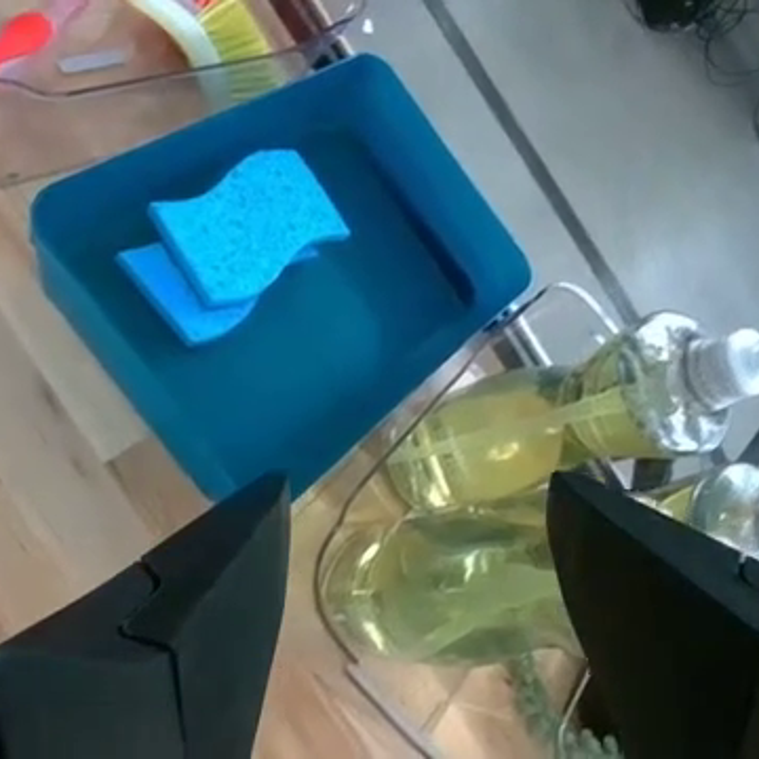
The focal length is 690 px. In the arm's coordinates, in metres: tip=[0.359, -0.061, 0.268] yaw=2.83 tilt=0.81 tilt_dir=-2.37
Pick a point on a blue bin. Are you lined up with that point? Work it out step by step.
Blue bin: pixel (260, 401)
Spot straight below the gripper: (142, 579)
Offset right in the picture ≈ 0.058 m
Offset up in the picture ≈ 0.104 m
Picture right, in the arm's axes = (cos(yaw), sin(yaw)) = (cos(2.83), sin(2.83)) = (-0.952, 0.307)
Picture up, in the arm's axes = (-sin(yaw), cos(yaw)) = (-0.307, -0.952)
Move = offset right * picture right + offset up * picture up = 0.058 * (-0.952, 0.307) + 0.104 * (-0.307, -0.952) = (-0.087, -0.081) m
Target = tip + move = (0.359, -0.061) + (-0.087, -0.081) = (0.272, -0.142) m
Distance to move = sqrt((-0.087)^2 + (-0.081)^2) = 0.119 m
Lined up (within 0.02 m)? 0.119 >= 0.02, so no
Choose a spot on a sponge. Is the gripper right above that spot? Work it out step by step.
Sponge: pixel (251, 228)
Spot straight below the gripper: (142, 579)
Offset right in the picture ≈ 0.034 m
Offset up in the picture ≈ 0.191 m
Picture right, in the arm's axes = (cos(yaw), sin(yaw)) = (cos(2.83), sin(2.83)) = (-0.952, 0.307)
Picture up, in the arm's axes = (-sin(yaw), cos(yaw)) = (-0.307, -0.952)
Move = offset right * picture right + offset up * picture up = 0.034 * (-0.952, 0.307) + 0.191 * (-0.307, -0.952) = (-0.091, -0.171) m
Target = tip + move = (0.359, -0.061) + (-0.091, -0.171) = (0.268, -0.232) m
Distance to move = sqrt((-0.091)^2 + (-0.171)^2) = 0.194 m
Lined up (within 0.02 m)? 0.194 >= 0.02, so no
